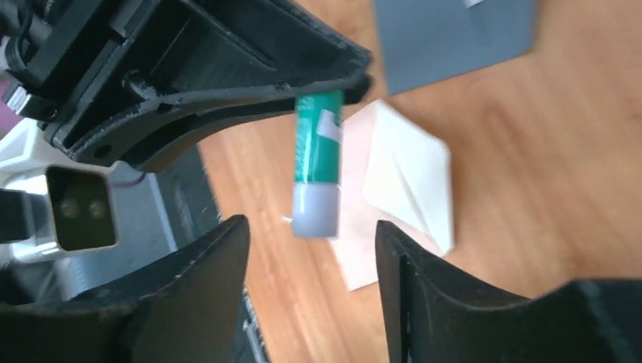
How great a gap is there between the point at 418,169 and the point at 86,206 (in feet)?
0.861

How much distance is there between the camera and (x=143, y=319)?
69mm

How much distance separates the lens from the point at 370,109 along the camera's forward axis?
1.230ft

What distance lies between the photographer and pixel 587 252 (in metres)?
0.275

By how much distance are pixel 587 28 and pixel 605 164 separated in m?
0.100

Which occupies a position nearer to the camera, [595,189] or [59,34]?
[59,34]

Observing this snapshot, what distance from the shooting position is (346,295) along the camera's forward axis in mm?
405

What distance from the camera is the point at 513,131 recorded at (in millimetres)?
301

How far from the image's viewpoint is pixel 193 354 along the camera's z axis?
93 millimetres

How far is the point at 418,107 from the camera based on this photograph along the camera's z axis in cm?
34.7

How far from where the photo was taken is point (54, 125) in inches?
5.84

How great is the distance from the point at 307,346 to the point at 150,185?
364 mm

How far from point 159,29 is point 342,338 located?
36.0cm

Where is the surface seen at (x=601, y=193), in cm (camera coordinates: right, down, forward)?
(20.4, 0.9, 26.8)

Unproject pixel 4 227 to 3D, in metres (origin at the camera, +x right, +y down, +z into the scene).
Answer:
(-0.135, 0.020, 0.162)

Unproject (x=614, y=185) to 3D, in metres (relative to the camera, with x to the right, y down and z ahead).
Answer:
(0.209, 0.003, 0.264)

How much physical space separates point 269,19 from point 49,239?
135 millimetres

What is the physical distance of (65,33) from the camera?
0.462ft

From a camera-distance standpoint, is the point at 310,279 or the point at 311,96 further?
the point at 310,279

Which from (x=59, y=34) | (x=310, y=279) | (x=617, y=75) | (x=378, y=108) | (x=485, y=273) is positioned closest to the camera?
(x=59, y=34)

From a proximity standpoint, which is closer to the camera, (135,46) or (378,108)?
(135,46)

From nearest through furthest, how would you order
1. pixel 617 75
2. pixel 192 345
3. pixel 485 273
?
pixel 192 345
pixel 617 75
pixel 485 273

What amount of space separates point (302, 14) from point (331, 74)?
0.026m
